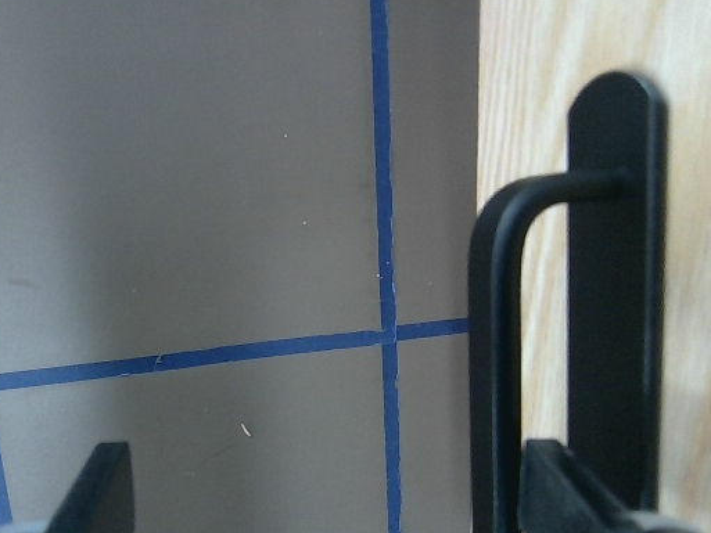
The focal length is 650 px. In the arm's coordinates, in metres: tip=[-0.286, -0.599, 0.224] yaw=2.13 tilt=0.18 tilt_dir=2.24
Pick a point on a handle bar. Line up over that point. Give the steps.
Handle bar: at (496, 388)
Spot straight below the gripper: (239, 299)
Gap right in the image ≈ 0.033 m
Gap up in the image ≈ 0.023 m, after correcting for the viewing angle (in raw pixels, the point is below the landing spot)
Image right, in the arm's axes = (cos(yaw), sin(yaw)) = (cos(2.13), sin(2.13)) = (-0.531, 0.848)
Image up, in the arm's axes = (-sin(yaw), cos(yaw)) = (-0.848, -0.531)
Move = gap right × image right + gap up × image up = 0.033 × (-0.531, 0.848) + 0.023 × (-0.848, -0.531) = (-0.037, 0.016) m
Target = tip + move = (-0.286, -0.599) + (-0.037, 0.016) = (-0.323, -0.583) m
Distance to move = √((-0.037)² + 0.016²) = 0.040 m
Lined up before moving (within 0.02 m)? 0.040 ≥ 0.02, so no
